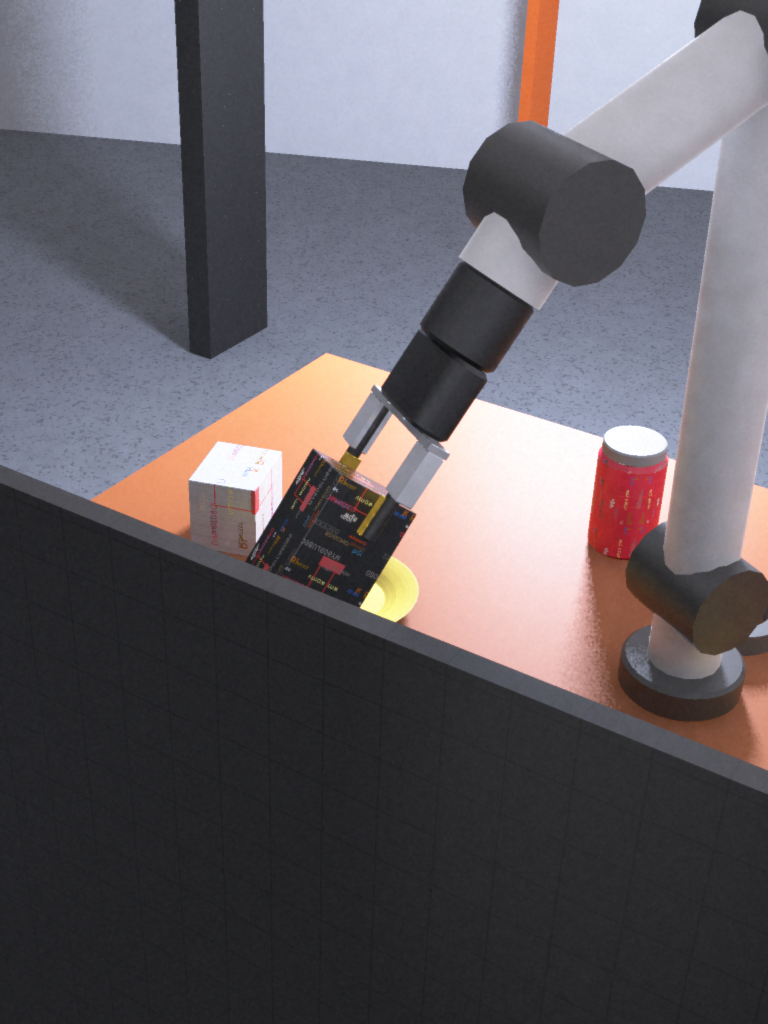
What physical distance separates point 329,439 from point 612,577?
0.439 metres

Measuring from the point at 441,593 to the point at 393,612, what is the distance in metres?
0.077

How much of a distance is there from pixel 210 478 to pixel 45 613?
0.431m

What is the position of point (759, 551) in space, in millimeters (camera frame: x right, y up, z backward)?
(430, -45, -1609)

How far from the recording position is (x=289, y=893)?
3.669 feet

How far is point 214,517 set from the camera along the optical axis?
154.9 centimetres

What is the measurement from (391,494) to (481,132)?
4064 millimetres

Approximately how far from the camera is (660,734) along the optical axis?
860 mm

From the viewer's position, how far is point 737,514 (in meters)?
1.254

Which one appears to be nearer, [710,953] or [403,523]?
[710,953]

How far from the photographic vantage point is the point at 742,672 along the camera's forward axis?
1361 millimetres

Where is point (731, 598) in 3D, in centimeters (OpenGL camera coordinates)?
(31.8, -7.9, -128.5)

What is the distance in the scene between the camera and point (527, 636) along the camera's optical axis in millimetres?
1456

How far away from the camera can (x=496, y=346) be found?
1.021 metres

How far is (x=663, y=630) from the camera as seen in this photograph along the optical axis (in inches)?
52.65

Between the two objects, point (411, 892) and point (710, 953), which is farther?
point (411, 892)

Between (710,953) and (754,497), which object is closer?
(710,953)
